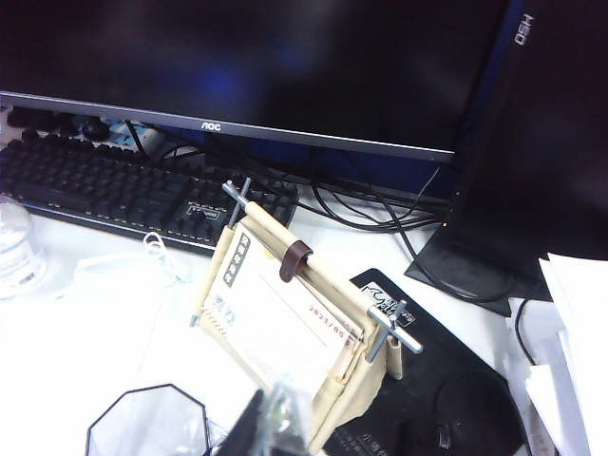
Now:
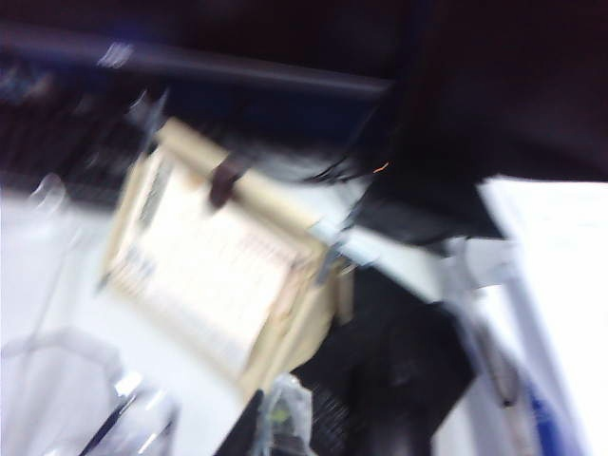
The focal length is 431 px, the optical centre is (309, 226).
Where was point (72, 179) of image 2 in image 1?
[173, 227]
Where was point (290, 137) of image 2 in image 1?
[360, 182]
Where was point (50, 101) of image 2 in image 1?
[157, 149]
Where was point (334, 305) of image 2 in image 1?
[387, 366]
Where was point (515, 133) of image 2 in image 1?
[580, 206]
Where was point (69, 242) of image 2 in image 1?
[168, 283]
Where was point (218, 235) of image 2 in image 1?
[289, 301]
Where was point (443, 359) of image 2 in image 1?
[489, 424]
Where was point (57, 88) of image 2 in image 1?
[162, 137]
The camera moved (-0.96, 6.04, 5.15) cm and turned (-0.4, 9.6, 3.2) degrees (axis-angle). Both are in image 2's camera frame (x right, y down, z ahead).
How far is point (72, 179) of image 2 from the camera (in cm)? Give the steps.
In image 1: (173, 227)
Lens distortion: small
Corrected for the turn = (173, 227) rotated by (0.4, -9.6, -3.2) degrees = (89, 234)
Shift in y = 234 - 179 = 55 px
Pixels from centre = 234 - 226 = 8 px
Depth = (focal length * move down - pixels from centre * move ahead) / shift = (431 * 6.04 - 8 * 5.15) / 55 = (2603.24 - 41.2) / 55 = 2562.04 / 55 = 46.6 cm
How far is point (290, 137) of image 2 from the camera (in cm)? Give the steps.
In image 1: (360, 182)
Lens distortion: small
Corrected for the turn = (360, 182) rotated by (0.4, -9.6, -3.2) degrees = (285, 178)
Shift in y = 178 - 137 = 41 px
Pixels from centre = 178 - 226 = -48 px
Depth = (focal length * move down - pixels from centre * move ahead) / shift = (431 * 6.04 - (-48) * 5.15) / 41 = (2603.24 - (-247.2)) / 41 = 2850.44 / 41 = 69.5 cm
